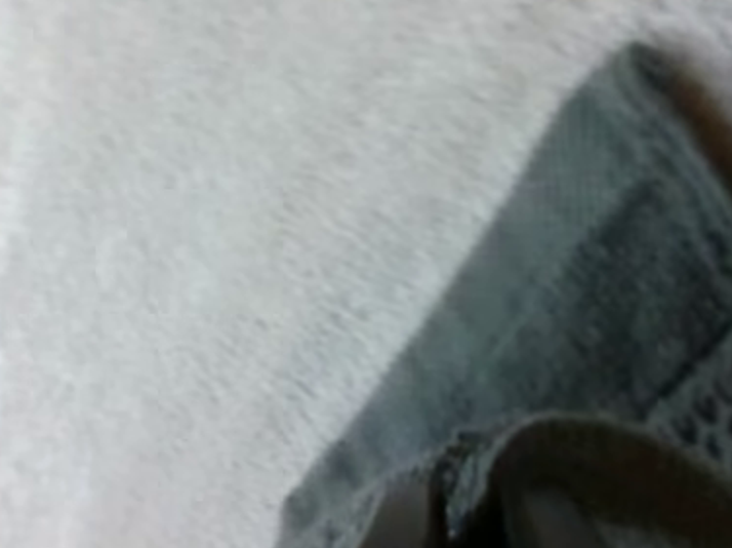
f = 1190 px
distance from camera to the towel seen at x=643, y=303:
202 mm
nearest pick (the spot at pixel x=100, y=453, the spot at pixel x=547, y=162):
the spot at pixel x=547, y=162
the spot at pixel x=104, y=153 camera depth:
360 mm
the spot at pixel x=547, y=162 to the towel seen at x=643, y=303 dist:
30 mm
direct distance the spot at pixel x=100, y=453–the spot at pixel x=104, y=153:
105 mm
the spot at pixel x=45, y=431 observed depth:
440 mm
the spot at pixel x=397, y=431 / the spot at pixel x=45, y=431 distance:
220 mm
